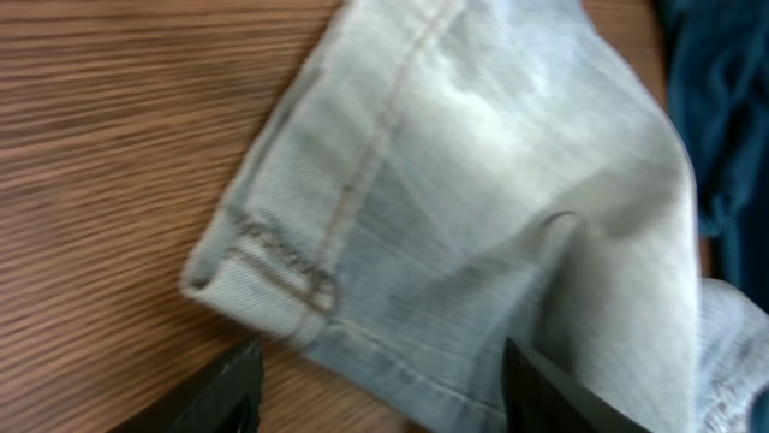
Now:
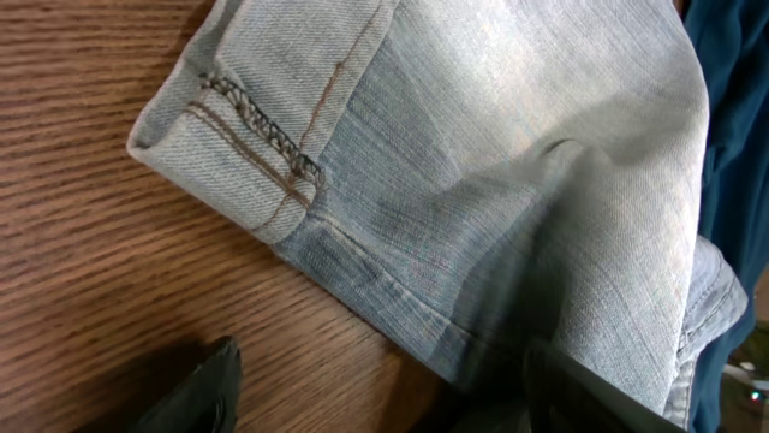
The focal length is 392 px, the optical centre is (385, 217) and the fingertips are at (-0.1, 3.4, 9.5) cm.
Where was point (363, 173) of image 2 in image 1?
[374, 273]
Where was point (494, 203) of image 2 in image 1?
[496, 283]
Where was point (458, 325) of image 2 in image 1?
[474, 399]
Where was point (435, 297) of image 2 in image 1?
[448, 377]
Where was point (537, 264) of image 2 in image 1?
[547, 332]
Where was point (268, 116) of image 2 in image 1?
[290, 243]
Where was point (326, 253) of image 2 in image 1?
[344, 351]
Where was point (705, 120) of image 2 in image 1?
[689, 188]
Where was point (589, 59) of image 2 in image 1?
[573, 141]
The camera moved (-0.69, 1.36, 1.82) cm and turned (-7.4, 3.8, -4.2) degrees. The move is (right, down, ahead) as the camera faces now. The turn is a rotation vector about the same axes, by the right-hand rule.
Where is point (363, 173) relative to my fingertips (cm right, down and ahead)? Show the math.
Same point in image 1: (374, 273)
Lens distortion: small
Without the rotation = (374, 273) rotated by (7.4, -3.8, 4.2) degrees = (346, 220)
Shift in y = 220 - 173 = 47 px
Pixels from centre = 220 - 217 = 3 px
Depth = (focal length * move down - pixels from centre * move ahead) / shift = (392 * 1.36 - 3 * 1.82) / 47 = (533.12 - 5.46) / 47 = 527.66 / 47 = 11.2 cm
Right of the camera = (x - centre x) * depth / focal length = (363 - 385) * 11.2 / 392 = -0.6 cm
Down from the camera = (y - centre y) * depth / focal length = (173 - 217) * 11.2 / 392 = -1.3 cm
Offset = (right, down, depth) - fingertips = (-0.6, -1.3, 11.2) - (-0.1, 3.4, 9.5) = (-0.5, -4.7, 1.7) cm
Is that point where the fingertips would close? no
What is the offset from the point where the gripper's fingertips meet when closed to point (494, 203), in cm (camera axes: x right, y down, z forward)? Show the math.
Same point in image 1: (496, 283)
Lens distortion: small
Without the rotation = (496, 283) rotated by (7.4, -3.8, 4.2) degrees = (464, 238)
Shift in y = 238 - 203 = 35 px
Pixels from centre = 238 - 217 = 21 px
Depth = (focal length * move down - pixels from centre * move ahead) / shift = (392 * 1.36 - 21 * 1.82) / 35 = (533.12 - 38.22) / 35 = 494.9 / 35 = 14.1 cm
Right of the camera = (x - centre x) * depth / focal length = (494 - 385) * 14.1 / 392 = 3.9 cm
Down from the camera = (y - centre y) * depth / focal length = (203 - 217) * 14.1 / 392 = -0.5 cm
Offset = (right, down, depth) - fingertips = (3.9, -0.5, 14.1) - (-0.1, 3.4, 9.5) = (4.0, -3.9, 4.6) cm
Is that point where the fingertips would close? no
